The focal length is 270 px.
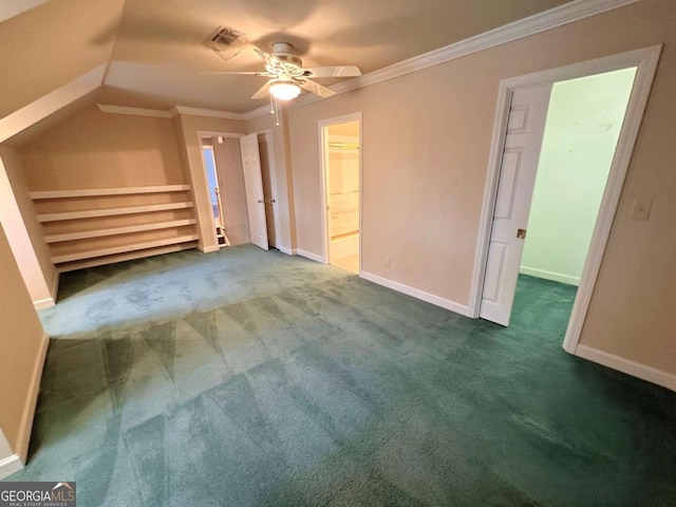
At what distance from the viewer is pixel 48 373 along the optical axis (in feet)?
6.95

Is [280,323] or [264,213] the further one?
[264,213]

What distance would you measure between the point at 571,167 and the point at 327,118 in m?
3.11

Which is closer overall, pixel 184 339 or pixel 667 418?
pixel 667 418

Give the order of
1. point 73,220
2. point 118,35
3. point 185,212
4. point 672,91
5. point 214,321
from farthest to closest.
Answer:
point 185,212
point 73,220
point 214,321
point 118,35
point 672,91

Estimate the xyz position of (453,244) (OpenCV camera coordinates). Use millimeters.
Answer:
(1192, -93, 2768)

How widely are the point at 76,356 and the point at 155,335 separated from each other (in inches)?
22.8

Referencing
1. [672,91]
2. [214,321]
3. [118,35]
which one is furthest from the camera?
[214,321]

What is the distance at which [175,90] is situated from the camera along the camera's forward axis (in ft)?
11.6

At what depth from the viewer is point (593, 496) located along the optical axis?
4.13ft

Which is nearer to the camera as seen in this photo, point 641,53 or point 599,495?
point 599,495

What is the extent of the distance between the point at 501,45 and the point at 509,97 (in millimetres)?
396

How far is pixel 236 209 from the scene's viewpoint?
5.85 m

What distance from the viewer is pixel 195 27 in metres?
1.99

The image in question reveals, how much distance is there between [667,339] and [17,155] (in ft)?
23.4

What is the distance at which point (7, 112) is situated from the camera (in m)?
2.07

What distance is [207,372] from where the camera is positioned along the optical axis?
6.86ft

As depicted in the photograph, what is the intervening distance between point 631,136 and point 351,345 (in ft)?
8.04

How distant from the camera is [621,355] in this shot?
201cm

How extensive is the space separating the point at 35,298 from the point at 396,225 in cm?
439

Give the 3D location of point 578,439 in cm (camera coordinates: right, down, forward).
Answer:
(136, 106, 152)

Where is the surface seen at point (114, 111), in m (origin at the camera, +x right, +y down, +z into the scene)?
(-3.66, -2.33, 4.40)

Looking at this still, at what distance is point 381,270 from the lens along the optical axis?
3.57m
